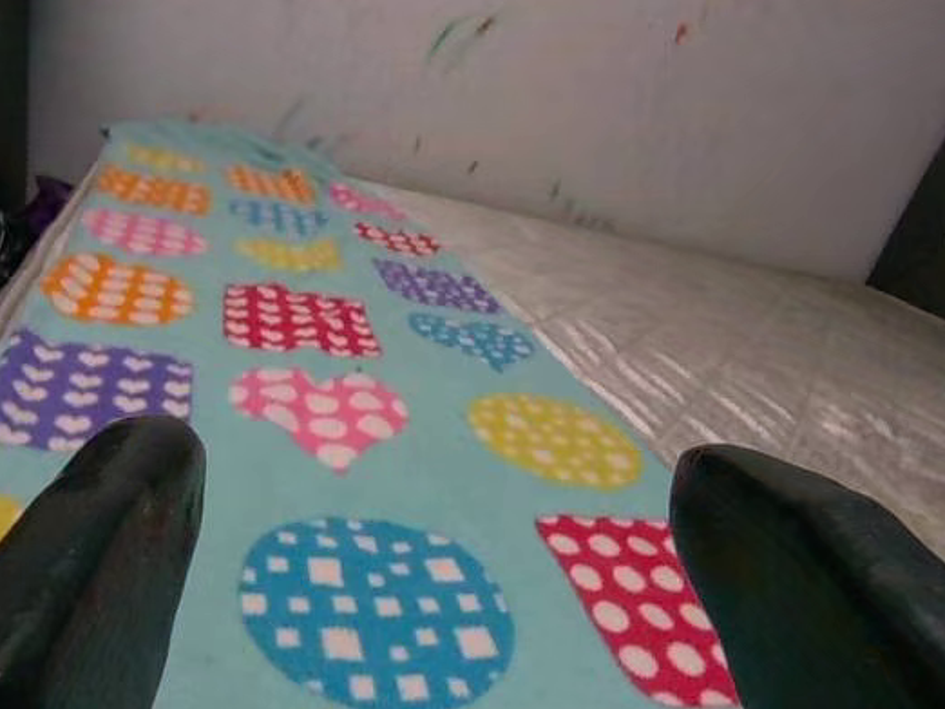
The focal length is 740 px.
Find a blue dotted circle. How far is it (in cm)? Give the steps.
Location: (377, 615)
Endpoints: (241, 583), (512, 650)
Span in the image = √((512 − 241)² + (650 − 583)²) = 279 px
Real span ≈ 12.6 cm
Depth = focal length × real span ÷ span in the image = 740 × 12.6 ÷ 279 = 33.4 cm
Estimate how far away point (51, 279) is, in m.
0.56
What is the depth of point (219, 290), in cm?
64.7
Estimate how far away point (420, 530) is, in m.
0.40
